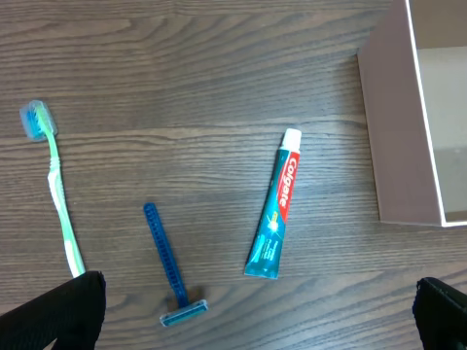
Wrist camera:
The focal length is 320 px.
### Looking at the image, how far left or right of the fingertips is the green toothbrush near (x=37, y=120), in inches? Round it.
9 inches left

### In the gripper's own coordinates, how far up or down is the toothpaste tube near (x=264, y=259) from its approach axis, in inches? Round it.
5 inches down

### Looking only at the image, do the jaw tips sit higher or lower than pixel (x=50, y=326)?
higher

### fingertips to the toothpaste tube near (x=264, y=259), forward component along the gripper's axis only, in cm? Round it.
16 centimeters

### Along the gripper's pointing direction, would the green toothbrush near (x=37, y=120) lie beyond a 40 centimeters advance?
no

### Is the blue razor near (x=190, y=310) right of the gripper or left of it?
left

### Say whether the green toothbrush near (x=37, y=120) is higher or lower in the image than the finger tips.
higher

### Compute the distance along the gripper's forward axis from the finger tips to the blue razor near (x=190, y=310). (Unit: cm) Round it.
13 centimeters

